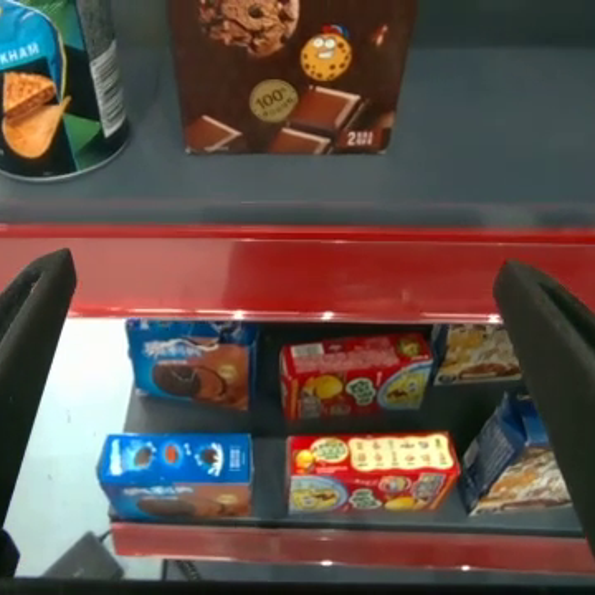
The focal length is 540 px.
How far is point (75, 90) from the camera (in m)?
0.200
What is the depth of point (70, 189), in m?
0.217
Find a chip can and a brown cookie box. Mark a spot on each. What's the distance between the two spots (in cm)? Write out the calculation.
Chip can: pixel (27, 50), depth ≈ 18.5 cm
Brown cookie box: pixel (220, 68), depth ≈ 20.0 cm
Offset in the image plane ≈ 6.6 cm
Depth offset = 20.0 − 18.5 = 1.5 cm
Straight-line distance = √(offset in the image plane² + depth offset²) = √(6.6² + 1.5²) = 6.8 cm
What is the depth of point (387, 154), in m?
0.224
